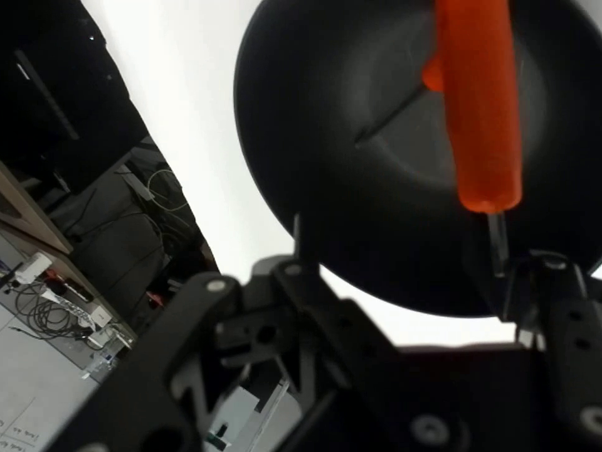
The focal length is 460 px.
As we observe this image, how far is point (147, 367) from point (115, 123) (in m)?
2.416

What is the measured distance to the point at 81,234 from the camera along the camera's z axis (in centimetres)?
338.1

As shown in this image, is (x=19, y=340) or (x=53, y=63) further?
(x=19, y=340)

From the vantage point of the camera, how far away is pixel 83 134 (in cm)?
217.7

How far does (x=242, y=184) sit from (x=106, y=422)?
389 mm

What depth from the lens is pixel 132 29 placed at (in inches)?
14.28

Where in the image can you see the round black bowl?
[304, 150]

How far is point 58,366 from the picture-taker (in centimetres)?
339.3

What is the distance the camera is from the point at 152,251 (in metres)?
3.794

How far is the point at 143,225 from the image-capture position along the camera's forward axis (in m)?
3.741

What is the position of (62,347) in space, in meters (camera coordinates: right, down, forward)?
(-1.663, 0.851, 3.342)

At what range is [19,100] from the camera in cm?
198.8

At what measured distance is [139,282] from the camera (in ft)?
12.159

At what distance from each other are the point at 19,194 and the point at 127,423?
2250mm

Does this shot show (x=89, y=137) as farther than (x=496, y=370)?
Yes

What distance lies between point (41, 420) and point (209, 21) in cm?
381.2

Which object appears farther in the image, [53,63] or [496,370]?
[53,63]

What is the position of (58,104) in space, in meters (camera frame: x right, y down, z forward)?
(-0.980, -0.493, 1.945)
